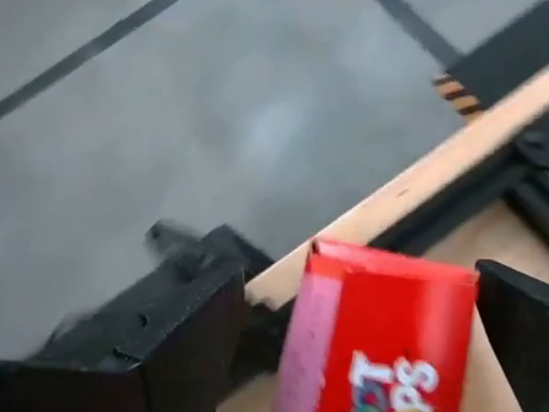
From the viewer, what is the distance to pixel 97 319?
2.114ft

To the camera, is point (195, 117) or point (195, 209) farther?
point (195, 117)

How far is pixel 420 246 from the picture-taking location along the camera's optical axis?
19.4cm

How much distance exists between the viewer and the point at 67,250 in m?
1.276

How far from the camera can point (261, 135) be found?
48.80 inches

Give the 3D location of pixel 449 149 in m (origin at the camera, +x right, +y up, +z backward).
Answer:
(0.100, 0.032, -0.217)

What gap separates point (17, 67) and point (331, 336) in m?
1.844

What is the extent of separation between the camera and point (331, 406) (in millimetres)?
90

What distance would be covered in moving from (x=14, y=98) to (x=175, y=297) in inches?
68.90

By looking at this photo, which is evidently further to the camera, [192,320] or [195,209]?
[195,209]

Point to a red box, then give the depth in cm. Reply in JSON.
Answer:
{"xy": [385, 336], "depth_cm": 9.1}

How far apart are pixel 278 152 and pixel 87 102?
718mm

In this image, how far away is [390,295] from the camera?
9.3 cm

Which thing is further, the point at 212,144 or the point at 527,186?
the point at 212,144

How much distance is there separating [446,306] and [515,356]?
0.058ft

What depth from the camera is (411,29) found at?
1.222 metres

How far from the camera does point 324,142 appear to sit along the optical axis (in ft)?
3.864

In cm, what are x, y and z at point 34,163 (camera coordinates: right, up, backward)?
(-78.4, 14.1, -141.7)
